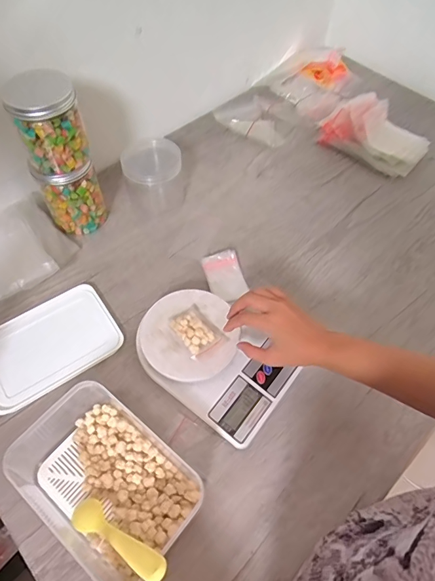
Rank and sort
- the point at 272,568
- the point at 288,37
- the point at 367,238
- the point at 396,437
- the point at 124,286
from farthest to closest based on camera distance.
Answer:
the point at 288,37 → the point at 367,238 → the point at 124,286 → the point at 396,437 → the point at 272,568

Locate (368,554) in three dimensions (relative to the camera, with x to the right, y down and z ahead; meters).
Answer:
(0.111, 0.194, 0.298)

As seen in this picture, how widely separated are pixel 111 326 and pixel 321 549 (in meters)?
0.381

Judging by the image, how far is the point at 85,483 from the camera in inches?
18.32

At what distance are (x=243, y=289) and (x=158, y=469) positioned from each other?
0.287 m

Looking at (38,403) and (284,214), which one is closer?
(38,403)

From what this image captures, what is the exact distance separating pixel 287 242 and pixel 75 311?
358mm

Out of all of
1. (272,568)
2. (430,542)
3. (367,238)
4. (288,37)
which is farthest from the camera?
(288,37)

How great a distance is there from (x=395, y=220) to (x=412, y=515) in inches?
19.41

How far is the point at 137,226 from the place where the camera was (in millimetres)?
700

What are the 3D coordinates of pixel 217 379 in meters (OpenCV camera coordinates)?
(0.000, 0.115, 0.527)

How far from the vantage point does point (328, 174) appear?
766 mm

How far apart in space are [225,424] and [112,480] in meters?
0.145

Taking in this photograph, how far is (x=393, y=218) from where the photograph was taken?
28.39 inches

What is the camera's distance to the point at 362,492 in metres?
0.489

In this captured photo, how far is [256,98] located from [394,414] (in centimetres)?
68.5

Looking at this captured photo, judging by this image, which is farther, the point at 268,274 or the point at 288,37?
the point at 288,37

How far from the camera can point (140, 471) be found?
465 millimetres

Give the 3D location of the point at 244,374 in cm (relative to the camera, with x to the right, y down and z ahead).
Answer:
(3.5, 11.1, 53.5)

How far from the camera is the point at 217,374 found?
52.8cm

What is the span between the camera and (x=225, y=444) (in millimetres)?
501

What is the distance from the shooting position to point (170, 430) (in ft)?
1.689

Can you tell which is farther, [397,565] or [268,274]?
[268,274]
